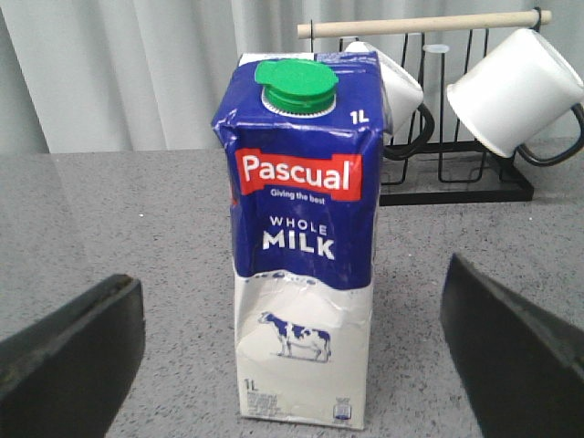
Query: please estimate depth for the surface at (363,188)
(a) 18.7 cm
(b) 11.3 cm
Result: a
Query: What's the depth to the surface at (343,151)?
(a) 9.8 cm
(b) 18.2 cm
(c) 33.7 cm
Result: b
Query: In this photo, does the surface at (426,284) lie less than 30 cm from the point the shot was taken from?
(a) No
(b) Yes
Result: a
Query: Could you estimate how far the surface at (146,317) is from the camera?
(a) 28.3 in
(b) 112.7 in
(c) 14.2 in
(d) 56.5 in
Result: c
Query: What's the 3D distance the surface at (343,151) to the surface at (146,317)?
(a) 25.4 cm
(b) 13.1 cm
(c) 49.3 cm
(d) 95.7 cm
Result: a
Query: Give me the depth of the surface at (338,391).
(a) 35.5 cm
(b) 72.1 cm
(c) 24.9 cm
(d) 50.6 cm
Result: c
